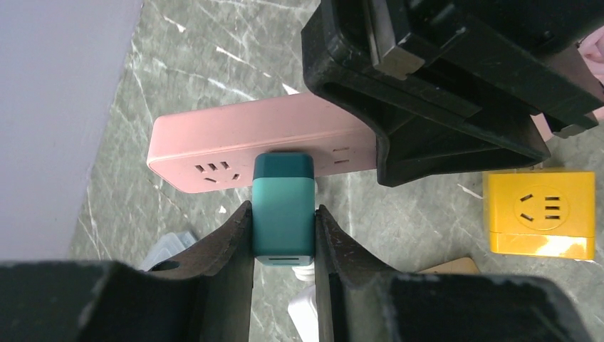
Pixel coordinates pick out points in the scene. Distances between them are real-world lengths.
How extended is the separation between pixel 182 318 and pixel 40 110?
511 mm

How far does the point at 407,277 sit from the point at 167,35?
487 mm

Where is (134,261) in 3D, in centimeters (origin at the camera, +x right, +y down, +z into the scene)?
(-27.1, 14.3, 49.5)

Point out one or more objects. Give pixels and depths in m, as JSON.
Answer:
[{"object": "pink power strip", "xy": [250, 146], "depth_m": 0.125}, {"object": "teal plug", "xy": [283, 209], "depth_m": 0.120}]

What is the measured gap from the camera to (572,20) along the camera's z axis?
0.065 m

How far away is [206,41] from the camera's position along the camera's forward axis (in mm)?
399

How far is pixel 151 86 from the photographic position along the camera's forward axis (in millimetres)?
449

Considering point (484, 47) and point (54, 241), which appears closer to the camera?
point (484, 47)

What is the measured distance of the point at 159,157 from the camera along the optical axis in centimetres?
12.5

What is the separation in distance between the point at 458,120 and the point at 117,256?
0.578 m

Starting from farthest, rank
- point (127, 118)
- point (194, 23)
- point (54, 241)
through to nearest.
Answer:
point (54, 241) > point (127, 118) > point (194, 23)

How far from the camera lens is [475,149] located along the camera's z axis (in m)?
0.109

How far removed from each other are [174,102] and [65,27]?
15.8 cm

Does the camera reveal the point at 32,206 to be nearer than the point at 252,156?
No

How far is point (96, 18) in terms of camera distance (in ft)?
1.358

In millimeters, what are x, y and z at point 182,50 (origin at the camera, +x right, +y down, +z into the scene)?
(-162, -167, 418)

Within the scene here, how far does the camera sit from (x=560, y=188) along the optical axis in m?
0.203

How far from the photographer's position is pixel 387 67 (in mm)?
66
